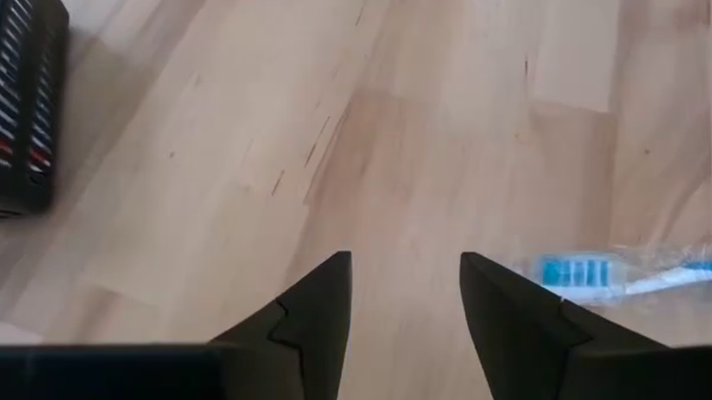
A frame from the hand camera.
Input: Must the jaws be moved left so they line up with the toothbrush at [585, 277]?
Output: nope
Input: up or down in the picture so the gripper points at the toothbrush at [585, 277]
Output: down
